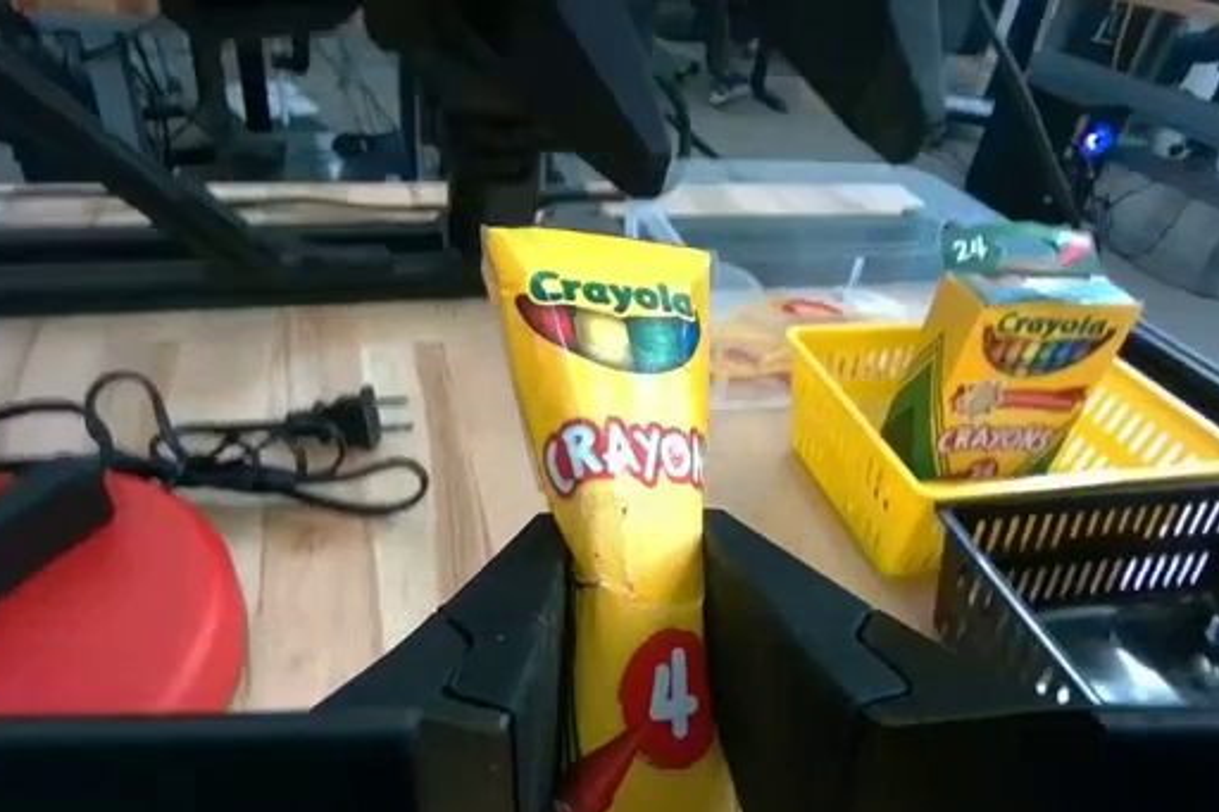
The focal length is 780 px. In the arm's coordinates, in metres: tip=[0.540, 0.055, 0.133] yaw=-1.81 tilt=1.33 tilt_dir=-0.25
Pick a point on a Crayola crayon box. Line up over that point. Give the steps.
Crayola crayon box: at (624, 515)
Where the gripper would land: (647, 554)
Gap right in the image ≈ -0.005 m
Gap up in the image ≈ -0.009 m (as if seen from straight overhead; perspective puts the point's pixel above the landing spot)
Image right, in the arm's axes = (cos(yaw), sin(yaw)) = (cos(-1.81), sin(-1.81)) = (-0.237, -0.972)
Image up, in the arm's axes = (-sin(yaw), cos(yaw)) = (0.972, -0.237)
Move = gap right * image right + gap up * image up = -0.005 * (-0.237, -0.972) + (-0.009) * (0.972, -0.237) = (-0.008, 0.007) m
Goal = tip + move = (0.540, 0.055) + (-0.008, 0.007) = (0.532, 0.062) m
Distance to move = sqrt((-0.008)^2 + 0.007^2) = 0.011 m
Lined up to begin with (within 0.02 m)? 0.011 < 0.02, so yes
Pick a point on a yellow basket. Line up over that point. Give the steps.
Yellow basket: at (863, 470)
Where the gripper would land: (647, 554)
Gap right in the image ≈ 0.105 m
Gap up in the image ≈ 0.158 m
Image right, in the arm's axes = (cos(yaw), sin(yaw)) = (cos(-1.81), sin(-1.81)) = (-0.237, -0.972)
Image up, in the arm's axes = (-sin(yaw), cos(yaw)) = (0.972, -0.237)
Move = gap right * image right + gap up * image up = 0.105 * (-0.237, -0.972) + 0.158 * (0.972, -0.237) = (0.129, -0.140) m
Goal = tip + move = (0.540, 0.055) + (0.129, -0.140) = (0.669, -0.085) m
Distance to move = sqrt(0.129^2 + (-0.140)^2) = 0.190 m
Lined up to begin with (within 0.02 m)? 0.190 >= 0.02, so no
